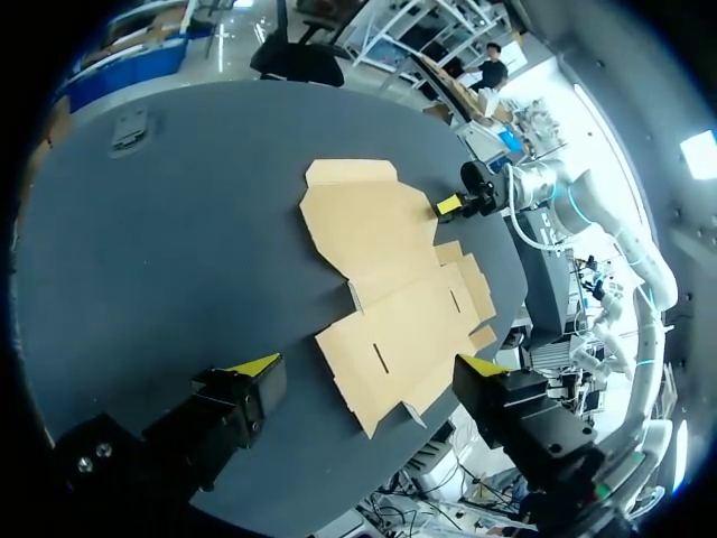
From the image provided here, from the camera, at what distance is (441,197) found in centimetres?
48.8

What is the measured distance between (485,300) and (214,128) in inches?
22.07

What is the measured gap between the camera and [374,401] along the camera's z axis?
26.7 cm

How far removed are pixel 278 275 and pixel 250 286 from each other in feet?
0.114

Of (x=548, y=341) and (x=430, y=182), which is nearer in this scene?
(x=430, y=182)

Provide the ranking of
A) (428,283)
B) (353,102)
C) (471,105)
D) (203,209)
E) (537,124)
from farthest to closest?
(537,124) → (471,105) → (353,102) → (428,283) → (203,209)

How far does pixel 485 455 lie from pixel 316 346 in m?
2.221

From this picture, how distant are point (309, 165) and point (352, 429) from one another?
0.360 meters

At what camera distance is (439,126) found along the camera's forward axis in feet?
2.139

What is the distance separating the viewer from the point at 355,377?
0.262m

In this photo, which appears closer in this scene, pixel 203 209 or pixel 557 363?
pixel 203 209

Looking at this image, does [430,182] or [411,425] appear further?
[430,182]

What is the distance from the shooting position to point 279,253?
0.254 meters

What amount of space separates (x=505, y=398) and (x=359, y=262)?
26.3cm

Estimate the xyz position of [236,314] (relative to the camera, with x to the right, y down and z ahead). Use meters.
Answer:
(-0.133, 0.038, 0.210)

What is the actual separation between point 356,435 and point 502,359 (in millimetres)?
1721

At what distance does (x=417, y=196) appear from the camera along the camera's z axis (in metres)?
0.425

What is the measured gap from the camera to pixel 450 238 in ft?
1.507

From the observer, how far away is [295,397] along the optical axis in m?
0.218

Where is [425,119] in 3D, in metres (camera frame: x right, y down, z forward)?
(0.176, -0.493, 0.601)

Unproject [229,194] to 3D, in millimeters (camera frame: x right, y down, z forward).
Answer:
(-167, -99, 234)

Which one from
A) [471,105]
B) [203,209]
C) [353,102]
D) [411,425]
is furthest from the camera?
[471,105]

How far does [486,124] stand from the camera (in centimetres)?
118.2
